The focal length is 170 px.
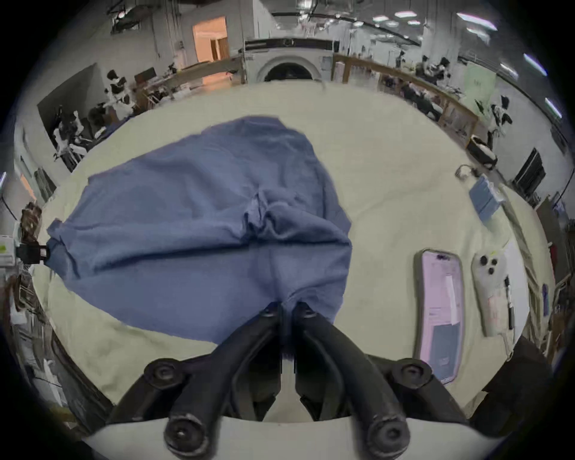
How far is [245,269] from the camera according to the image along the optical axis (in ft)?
0.61

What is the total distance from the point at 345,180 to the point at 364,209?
5.1 centimetres

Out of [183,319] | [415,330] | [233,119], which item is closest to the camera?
[415,330]

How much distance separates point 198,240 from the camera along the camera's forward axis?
0.618 feet

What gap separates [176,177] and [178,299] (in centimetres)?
20.6

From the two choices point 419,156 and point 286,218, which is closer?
point 286,218

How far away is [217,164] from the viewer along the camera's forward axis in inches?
10.07

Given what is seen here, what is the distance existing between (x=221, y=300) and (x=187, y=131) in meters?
0.40

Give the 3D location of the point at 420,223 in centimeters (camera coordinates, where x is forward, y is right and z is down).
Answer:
(18.4, 17.9, -0.9)

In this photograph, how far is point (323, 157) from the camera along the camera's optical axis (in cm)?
24.3

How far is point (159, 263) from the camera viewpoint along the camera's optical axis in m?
0.19

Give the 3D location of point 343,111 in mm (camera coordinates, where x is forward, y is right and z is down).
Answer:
(355, 146, -306)

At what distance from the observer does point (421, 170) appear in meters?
0.24

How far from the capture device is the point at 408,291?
0.466 ft

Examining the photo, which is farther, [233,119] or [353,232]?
[233,119]

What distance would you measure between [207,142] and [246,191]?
0.575 ft

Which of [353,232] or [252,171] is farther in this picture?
[252,171]

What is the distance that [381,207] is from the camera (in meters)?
0.20

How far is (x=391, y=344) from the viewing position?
11.8 cm

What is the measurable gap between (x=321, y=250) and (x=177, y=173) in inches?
10.88

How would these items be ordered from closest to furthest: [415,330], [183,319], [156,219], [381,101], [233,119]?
[415,330] → [183,319] → [156,219] → [233,119] → [381,101]

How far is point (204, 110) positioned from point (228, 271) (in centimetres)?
52.6

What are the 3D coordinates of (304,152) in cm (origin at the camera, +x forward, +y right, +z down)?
(23.8, 2.5, -11.7)
